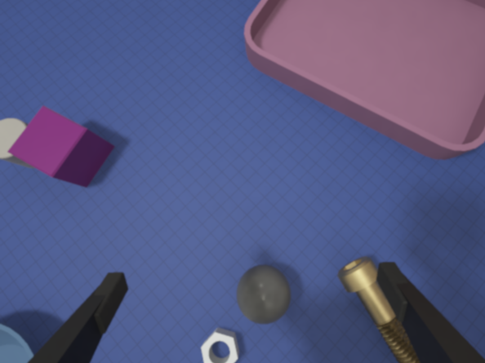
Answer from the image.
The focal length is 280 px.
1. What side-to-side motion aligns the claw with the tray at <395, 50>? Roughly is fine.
Roughly 15 cm right.
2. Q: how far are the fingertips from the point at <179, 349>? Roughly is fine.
The point at <179, 349> is 16 cm away.
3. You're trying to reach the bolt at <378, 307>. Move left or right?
Should be right.
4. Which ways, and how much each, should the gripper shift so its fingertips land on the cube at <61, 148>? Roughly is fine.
That's 15 cm left, 2 cm up and 13 cm forward.
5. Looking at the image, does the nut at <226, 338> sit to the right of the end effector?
no
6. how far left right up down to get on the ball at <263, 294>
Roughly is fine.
Slide 1 cm right and 7 cm down.
